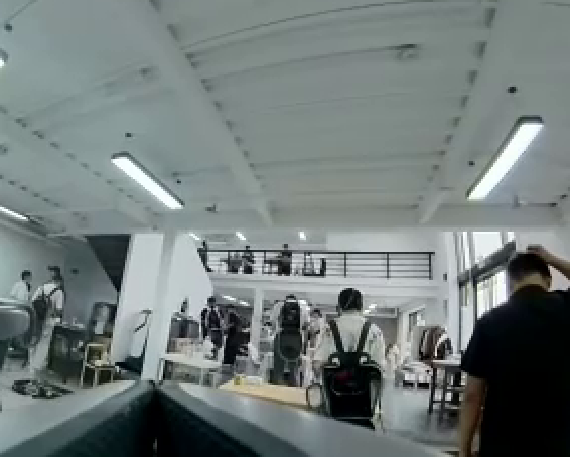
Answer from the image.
**Question:** What's the straight distance from point x=27, y=260 over to point x=200, y=192 (m)? Just the number.
**Answer:** 3.59

**Question:** nearer the camera? point x=39, y=164 or point x=421, y=220
**Answer:** point x=39, y=164

**Question:** Which is farther out, point x=79, y=65 or point x=27, y=260?
**Answer:** point x=27, y=260

**Question:** How far is point x=79, y=65 to point x=421, y=220 (m)? Just the number.
**Answer:** 3.78

**Question:** Need depth of point x=387, y=29 from the camera. I need it in m. Just the number.
**Answer:** 1.61

**Question:** Depth reading at point x=200, y=192 (m)? Just the number.
**Answer:** 3.68

